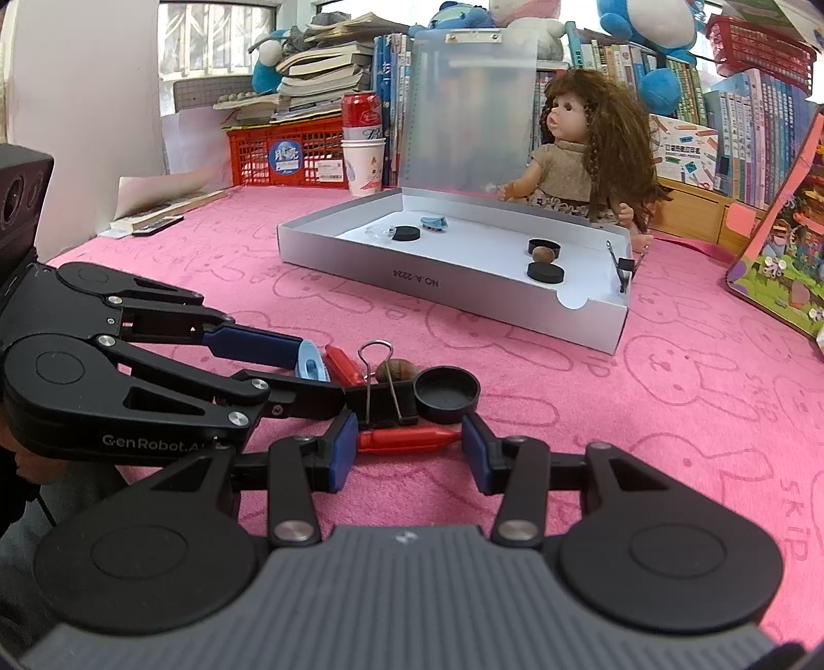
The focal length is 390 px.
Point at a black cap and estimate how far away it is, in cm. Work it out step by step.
Position in the image: (447, 393)
Endpoints: (414, 395), (479, 395)
Size in the image = 479 - 414 = 65 px
Physical size ≈ 3.0 cm
Depth = focal length * physical size / size in the image = 390 * 3.0 / 65 = 18.0 cm
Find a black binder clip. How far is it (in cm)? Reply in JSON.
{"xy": [384, 400], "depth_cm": 16.1}
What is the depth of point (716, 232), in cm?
42.5
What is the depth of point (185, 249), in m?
0.412
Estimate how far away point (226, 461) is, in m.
0.080
